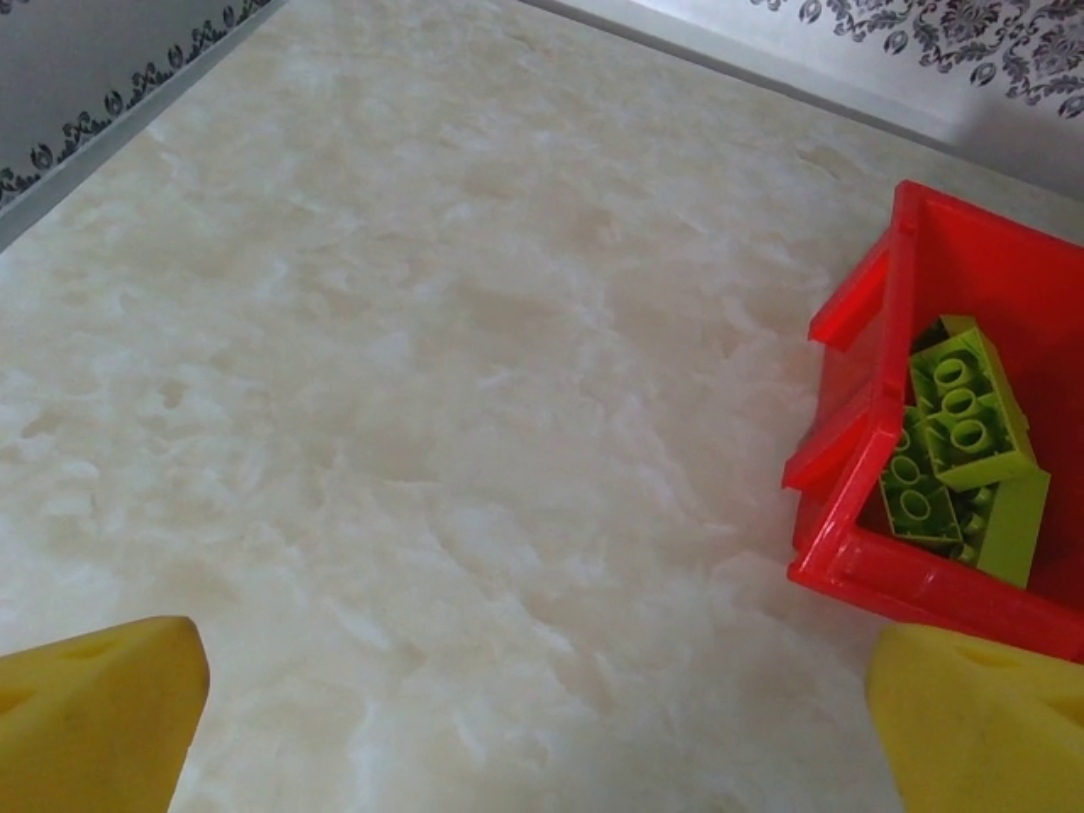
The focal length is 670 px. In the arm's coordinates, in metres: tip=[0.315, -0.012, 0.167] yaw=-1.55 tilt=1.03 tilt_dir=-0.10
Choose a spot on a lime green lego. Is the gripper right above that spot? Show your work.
Lime green lego: pixel (973, 431)
Going straight down, the gripper lands at: (444, 757)
Gap right in the picture ≈ 0.210 m
Gap up in the picture ≈ 0.123 m
Picture right, in the arm's axes = (cos(yaw), sin(yaw)) = (cos(-1.55), sin(-1.55)) = (0.021, -1.000)
Picture up, in the arm's axes = (-sin(yaw), cos(yaw)) = (1.000, 0.021)
Move = gap right × picture right + gap up × picture up = 0.210 × (0.021, -1.000) + 0.123 × (1.000, 0.021) = (0.127, -0.207) m
Target = tip + move = (0.315, -0.012) + (0.127, -0.207) = (0.442, -0.219) m
Distance to move = √(0.127² + (-0.207)²) = 0.243 m
Lined up (within 0.02 m)? 0.243 ≥ 0.02, so no
